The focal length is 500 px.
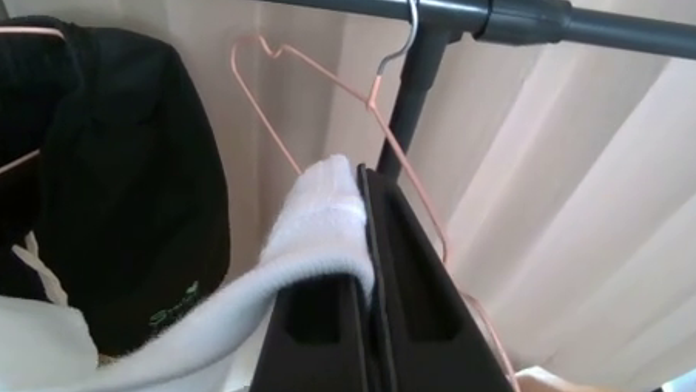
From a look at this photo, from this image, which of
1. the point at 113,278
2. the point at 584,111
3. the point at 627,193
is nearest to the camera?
the point at 113,278

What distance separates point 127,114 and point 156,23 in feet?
0.508

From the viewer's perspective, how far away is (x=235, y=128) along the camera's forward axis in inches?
28.25

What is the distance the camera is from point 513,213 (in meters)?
0.855

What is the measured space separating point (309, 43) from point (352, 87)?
0.080 m

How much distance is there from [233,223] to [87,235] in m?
0.376

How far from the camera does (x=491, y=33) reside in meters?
0.286

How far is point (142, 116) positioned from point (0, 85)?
130 mm

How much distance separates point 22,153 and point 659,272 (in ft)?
3.467

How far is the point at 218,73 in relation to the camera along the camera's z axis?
25.27 inches

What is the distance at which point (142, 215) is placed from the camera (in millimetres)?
571

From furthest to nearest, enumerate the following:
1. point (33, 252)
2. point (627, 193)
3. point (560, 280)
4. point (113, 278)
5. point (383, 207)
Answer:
point (560, 280)
point (627, 193)
point (113, 278)
point (33, 252)
point (383, 207)

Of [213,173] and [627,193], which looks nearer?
[213,173]

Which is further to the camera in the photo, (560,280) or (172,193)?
(560,280)

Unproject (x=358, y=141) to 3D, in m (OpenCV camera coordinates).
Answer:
(0.014, -0.079, 0.720)

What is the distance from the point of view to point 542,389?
4.709 feet

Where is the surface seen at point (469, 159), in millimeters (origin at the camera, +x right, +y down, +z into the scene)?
(179, -54, 758)

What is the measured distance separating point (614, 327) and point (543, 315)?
17.8cm

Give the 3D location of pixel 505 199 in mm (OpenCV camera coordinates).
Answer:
(253, 6, 828)

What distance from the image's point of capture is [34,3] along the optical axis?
549 mm

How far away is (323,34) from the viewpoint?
0.596m

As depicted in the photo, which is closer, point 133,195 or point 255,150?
point 133,195

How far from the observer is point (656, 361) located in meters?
1.286
